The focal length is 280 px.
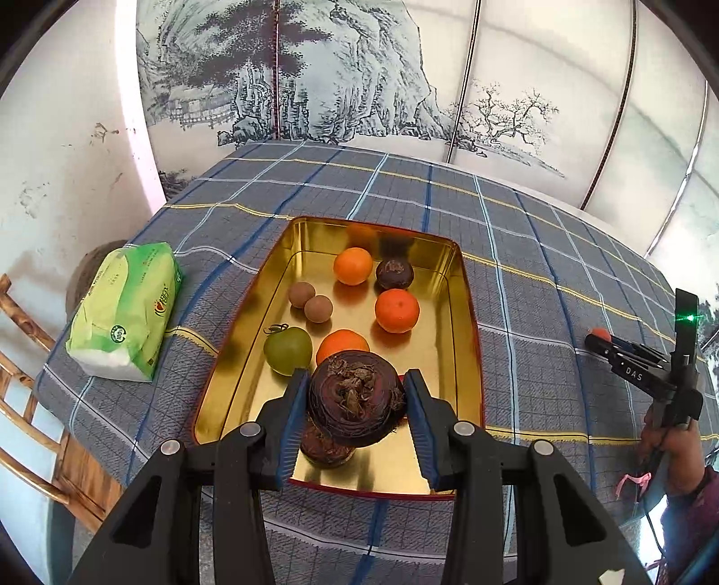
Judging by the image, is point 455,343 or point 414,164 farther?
point 414,164

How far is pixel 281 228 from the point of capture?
34.4 cm

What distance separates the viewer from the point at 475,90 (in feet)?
1.695

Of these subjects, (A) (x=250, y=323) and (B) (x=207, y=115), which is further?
(B) (x=207, y=115)

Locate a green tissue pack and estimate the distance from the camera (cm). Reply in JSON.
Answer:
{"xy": [126, 306], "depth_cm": 17.6}

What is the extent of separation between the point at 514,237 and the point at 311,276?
1.075 feet

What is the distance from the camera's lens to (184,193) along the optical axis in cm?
40.6

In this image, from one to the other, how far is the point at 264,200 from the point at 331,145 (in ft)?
1.031

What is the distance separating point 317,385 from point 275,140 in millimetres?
717

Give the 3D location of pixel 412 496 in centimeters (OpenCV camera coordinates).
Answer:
(2.9, 10.1, 12.1)

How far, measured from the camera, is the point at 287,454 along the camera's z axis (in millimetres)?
70

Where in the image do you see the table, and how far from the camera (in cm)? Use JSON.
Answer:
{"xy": [517, 252], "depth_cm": 36.0}

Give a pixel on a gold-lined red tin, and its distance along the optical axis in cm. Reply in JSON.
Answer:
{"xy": [454, 279], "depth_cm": 26.7}

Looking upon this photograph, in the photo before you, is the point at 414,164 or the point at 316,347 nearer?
the point at 316,347

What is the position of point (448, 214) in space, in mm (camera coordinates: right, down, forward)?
(143, -144, 406)

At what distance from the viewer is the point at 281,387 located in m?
0.207

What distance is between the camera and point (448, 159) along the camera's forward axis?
2.265 feet

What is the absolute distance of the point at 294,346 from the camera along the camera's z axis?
7.76 inches

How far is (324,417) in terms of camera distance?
0.094m

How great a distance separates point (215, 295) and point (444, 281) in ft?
0.778
